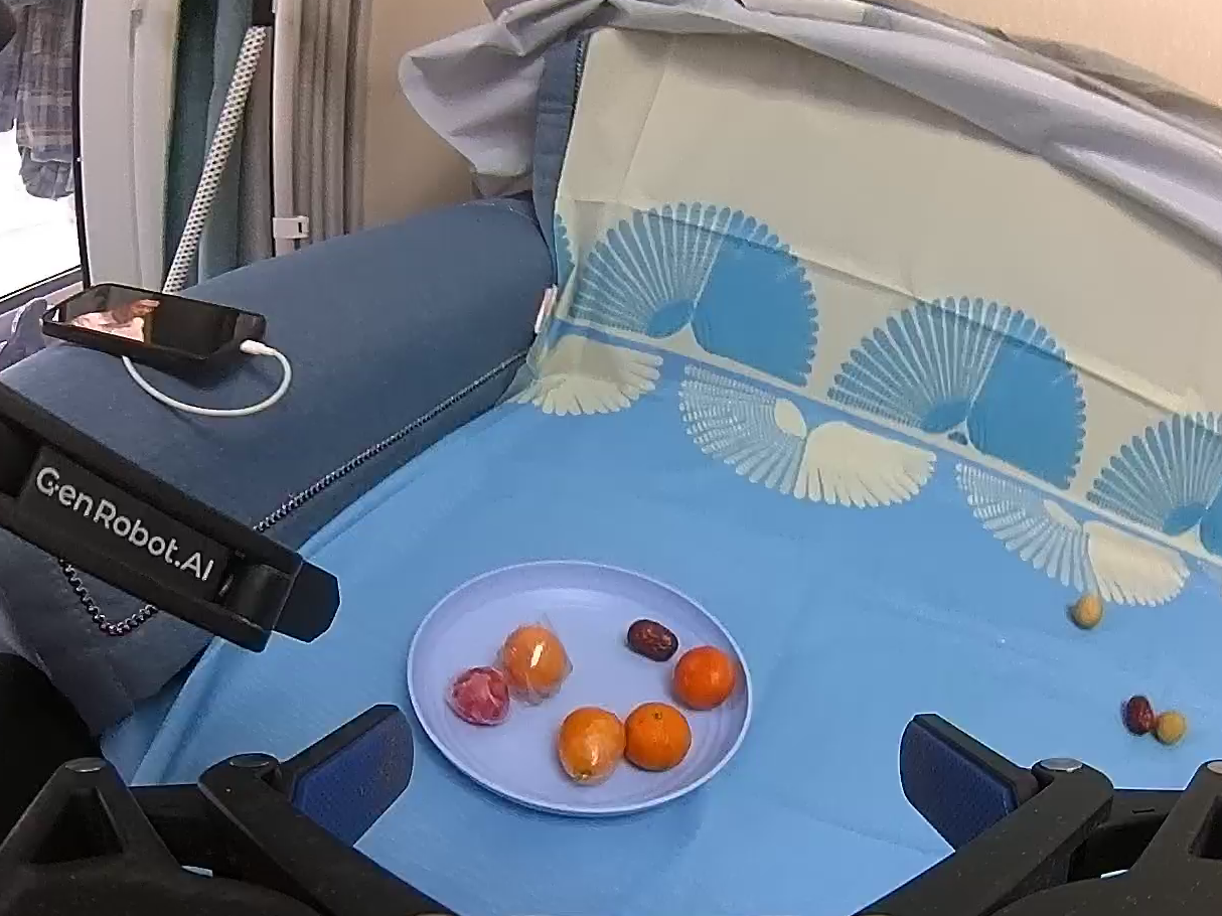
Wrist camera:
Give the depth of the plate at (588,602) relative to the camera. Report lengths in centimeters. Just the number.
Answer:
50.8
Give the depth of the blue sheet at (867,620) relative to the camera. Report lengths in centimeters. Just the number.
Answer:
55.4
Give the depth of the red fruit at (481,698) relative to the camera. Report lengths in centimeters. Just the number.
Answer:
40.4
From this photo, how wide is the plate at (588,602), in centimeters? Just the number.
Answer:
20.1
